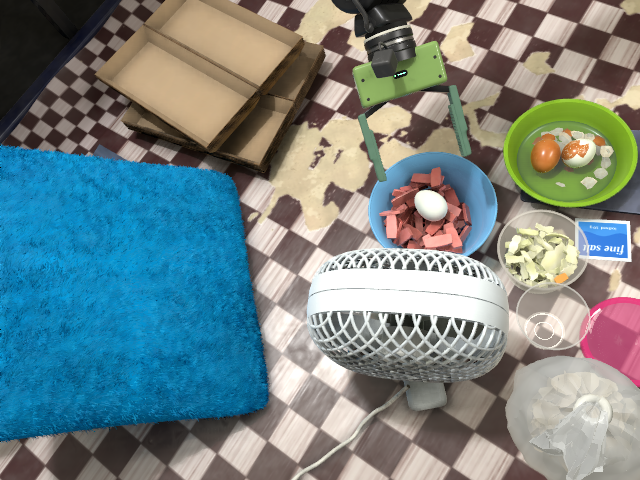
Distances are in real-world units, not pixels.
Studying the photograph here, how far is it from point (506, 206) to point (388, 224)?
0.658 ft

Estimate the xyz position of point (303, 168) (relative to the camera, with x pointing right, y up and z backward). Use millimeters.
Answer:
(-30, 130, -1041)

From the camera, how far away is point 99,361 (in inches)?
29.49

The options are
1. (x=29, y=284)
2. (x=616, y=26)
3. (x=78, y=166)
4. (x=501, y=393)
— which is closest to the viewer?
(x=29, y=284)

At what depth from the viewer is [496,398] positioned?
0.821m

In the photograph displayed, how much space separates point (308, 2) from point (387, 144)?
15.59 inches

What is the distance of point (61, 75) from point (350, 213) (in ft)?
2.298

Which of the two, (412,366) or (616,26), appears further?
(616,26)

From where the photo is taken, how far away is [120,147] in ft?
3.791

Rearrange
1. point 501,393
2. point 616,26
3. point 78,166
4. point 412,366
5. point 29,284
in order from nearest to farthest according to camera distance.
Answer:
point 412,366 < point 29,284 < point 501,393 < point 78,166 < point 616,26

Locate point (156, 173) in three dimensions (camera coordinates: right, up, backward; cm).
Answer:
(-27.0, 11.0, -94.6)

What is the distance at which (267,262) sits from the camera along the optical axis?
3.229 feet

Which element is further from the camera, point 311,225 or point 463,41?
point 463,41

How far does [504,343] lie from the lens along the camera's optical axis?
67.0cm

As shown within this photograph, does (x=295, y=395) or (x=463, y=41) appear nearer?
(x=295, y=395)

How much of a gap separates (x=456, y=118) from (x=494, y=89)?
0.324 meters

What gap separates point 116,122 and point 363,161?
1.754ft

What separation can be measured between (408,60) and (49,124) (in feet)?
2.676

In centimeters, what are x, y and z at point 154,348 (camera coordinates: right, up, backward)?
(-22.9, -15.0, -79.1)

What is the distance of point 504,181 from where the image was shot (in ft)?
3.104

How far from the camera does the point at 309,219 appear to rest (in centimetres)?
99.8

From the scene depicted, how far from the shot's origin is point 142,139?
45.31 inches

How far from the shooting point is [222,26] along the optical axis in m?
1.118
